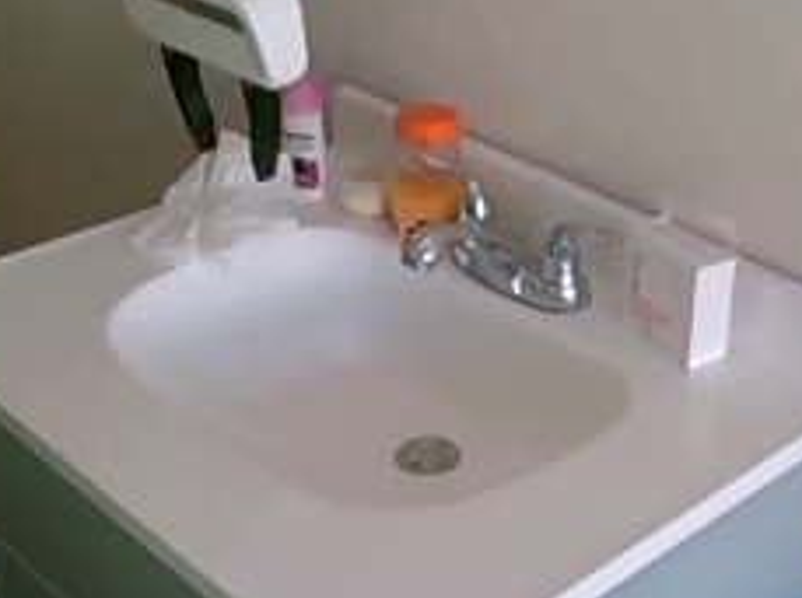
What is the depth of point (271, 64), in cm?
103.8
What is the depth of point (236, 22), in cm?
104.5
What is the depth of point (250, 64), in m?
1.055
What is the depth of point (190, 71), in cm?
115.2
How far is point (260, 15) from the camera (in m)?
1.019
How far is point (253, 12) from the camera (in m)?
1.015
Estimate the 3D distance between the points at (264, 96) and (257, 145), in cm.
4.4
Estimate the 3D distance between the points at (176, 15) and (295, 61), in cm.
12.3
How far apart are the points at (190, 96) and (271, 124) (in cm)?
9.6
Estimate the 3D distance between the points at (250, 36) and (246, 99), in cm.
7.7
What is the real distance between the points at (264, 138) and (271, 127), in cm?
1.0
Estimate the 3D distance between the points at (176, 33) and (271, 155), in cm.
12.0
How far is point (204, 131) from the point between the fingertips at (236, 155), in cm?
4.1
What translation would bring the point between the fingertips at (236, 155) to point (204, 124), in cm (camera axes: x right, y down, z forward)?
-2.9, -2.9, 1.0
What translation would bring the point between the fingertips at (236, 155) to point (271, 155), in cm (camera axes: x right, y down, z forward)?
3.8, 0.8, -3.7
